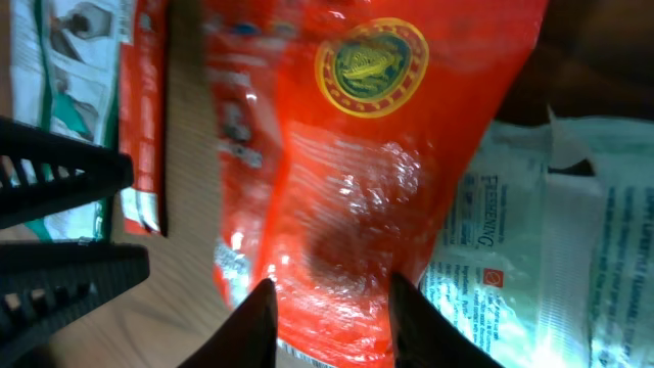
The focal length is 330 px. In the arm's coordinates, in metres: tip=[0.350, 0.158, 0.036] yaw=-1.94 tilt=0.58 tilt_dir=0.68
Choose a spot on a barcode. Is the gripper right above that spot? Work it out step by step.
Barcode: at (289, 349)
Going straight down, the gripper lands at: (340, 289)
Error right in the picture ~ -0.024 m
Error up in the picture ~ -0.033 m
Picture right, in the arm's axes = (cos(yaw), sin(yaw)) = (cos(-1.94), sin(-1.94)) = (-0.361, -0.933)
Picture up, in the arm's axes = (-sin(yaw), cos(yaw)) = (0.933, -0.361)
Move = error right * picture right + error up * picture up = -0.024 * (-0.361, -0.933) + (-0.033) * (0.933, -0.361) = (-0.022, 0.034) m
Target = tip + move = (0.350, 0.158) + (-0.022, 0.034) = (0.328, 0.192) m
Length of the move = sqrt((-0.022)**2 + 0.034**2) = 0.040 m
Lined up (within 0.02 m)? 0.040 >= 0.02, so no
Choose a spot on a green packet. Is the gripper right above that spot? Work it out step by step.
Green packet: at (66, 31)
Going straight down, the gripper lands at: (340, 289)
Error right in the picture ~ -0.199 m
Error up in the picture ~ 0.110 m
Picture right, in the arm's axes = (cos(yaw), sin(yaw)) = (cos(-1.94), sin(-1.94)) = (-0.361, -0.933)
Picture up, in the arm's axes = (-sin(yaw), cos(yaw)) = (0.933, -0.361)
Move = error right * picture right + error up * picture up = -0.199 * (-0.361, -0.933) + 0.110 * (0.933, -0.361) = (0.174, 0.146) m
Target = tip + move = (0.350, 0.158) + (0.174, 0.146) = (0.524, 0.304) m
Length of the move = sqrt(0.174**2 + 0.146**2) = 0.227 m
Lined up (within 0.02 m)? 0.227 >= 0.02, so no
